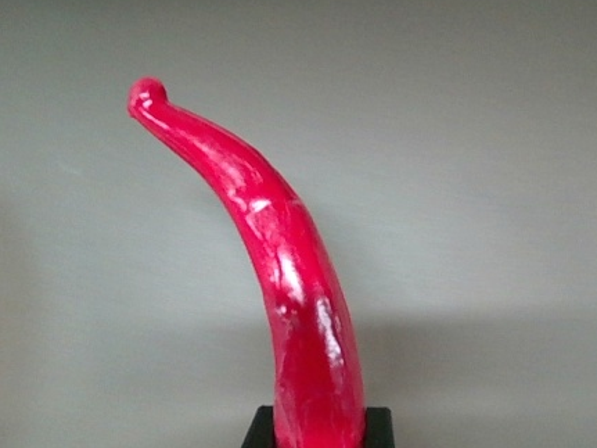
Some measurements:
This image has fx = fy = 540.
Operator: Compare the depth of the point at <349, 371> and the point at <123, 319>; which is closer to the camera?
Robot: point at <349, 371>
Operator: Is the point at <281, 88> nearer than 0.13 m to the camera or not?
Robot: no
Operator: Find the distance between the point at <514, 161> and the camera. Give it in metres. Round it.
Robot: 0.24
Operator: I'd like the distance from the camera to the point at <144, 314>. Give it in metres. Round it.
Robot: 0.24
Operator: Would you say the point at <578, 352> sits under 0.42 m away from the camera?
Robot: yes
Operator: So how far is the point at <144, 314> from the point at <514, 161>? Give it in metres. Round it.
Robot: 0.18
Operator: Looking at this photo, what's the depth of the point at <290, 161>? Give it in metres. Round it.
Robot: 0.25
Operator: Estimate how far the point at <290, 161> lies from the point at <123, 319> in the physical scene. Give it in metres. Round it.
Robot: 0.10
